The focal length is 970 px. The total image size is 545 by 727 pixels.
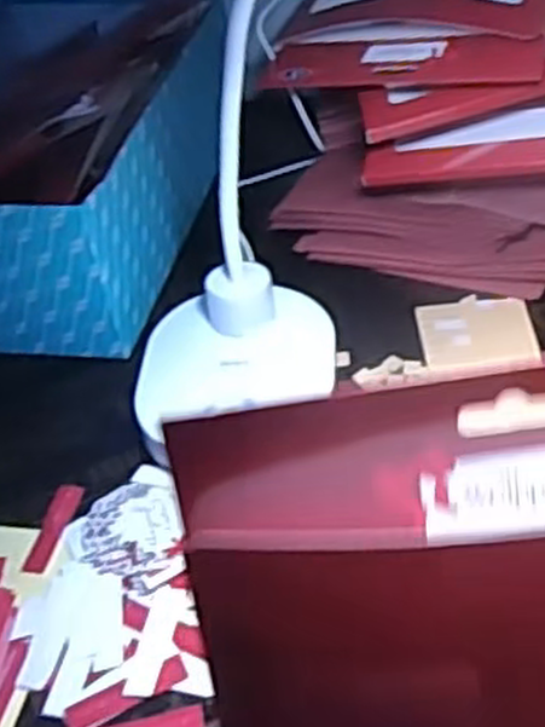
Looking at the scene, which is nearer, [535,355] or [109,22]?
[535,355]

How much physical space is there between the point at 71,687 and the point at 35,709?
0.019 m

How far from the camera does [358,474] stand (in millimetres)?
273

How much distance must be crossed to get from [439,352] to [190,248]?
0.756 ft

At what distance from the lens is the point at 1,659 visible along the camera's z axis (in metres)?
0.483

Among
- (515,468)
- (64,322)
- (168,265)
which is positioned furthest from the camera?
(168,265)

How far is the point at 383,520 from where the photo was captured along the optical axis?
27.4 centimetres

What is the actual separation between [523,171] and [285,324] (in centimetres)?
19.5

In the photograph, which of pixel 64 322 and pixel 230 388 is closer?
pixel 230 388

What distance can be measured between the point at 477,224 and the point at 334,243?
0.352 feet

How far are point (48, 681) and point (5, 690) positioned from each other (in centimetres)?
2.0

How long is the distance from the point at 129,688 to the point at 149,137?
1.215 ft

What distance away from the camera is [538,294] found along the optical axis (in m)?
0.634

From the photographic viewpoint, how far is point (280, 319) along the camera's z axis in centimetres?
62.6

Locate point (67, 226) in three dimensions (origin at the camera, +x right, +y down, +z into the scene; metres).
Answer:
(-0.125, -0.083, 0.595)

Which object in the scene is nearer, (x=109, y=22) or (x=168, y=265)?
(x=168, y=265)

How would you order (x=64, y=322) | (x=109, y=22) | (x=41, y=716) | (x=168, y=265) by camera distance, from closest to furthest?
1. (x=41, y=716)
2. (x=64, y=322)
3. (x=168, y=265)
4. (x=109, y=22)

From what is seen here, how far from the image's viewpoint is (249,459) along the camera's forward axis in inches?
10.76

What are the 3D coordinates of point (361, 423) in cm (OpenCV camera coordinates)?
(2.5, 1.7, 27.2)

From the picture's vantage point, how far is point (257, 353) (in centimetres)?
60.9

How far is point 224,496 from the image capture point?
0.896ft

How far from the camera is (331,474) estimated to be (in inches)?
10.77

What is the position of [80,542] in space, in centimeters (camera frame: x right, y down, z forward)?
(-10.5, 9.8, 53.4)
